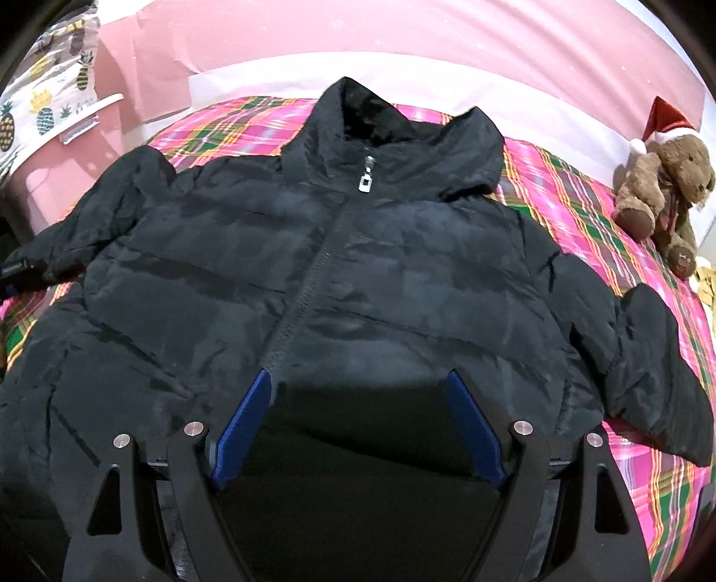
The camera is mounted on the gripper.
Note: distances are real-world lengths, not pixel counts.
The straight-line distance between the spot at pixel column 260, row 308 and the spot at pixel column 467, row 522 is 16.3 cm.
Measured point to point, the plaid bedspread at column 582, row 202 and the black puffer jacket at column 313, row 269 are 57.7 cm apart.
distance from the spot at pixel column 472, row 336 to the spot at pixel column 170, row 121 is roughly 121.8 cm
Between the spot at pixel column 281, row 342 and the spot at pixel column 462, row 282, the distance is 12.9 cm.
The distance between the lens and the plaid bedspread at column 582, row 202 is 40.3 cm.
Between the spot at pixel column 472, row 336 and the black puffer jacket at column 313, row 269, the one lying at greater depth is the black puffer jacket at column 313, row 269.
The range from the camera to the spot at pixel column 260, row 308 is 16.2 cm.
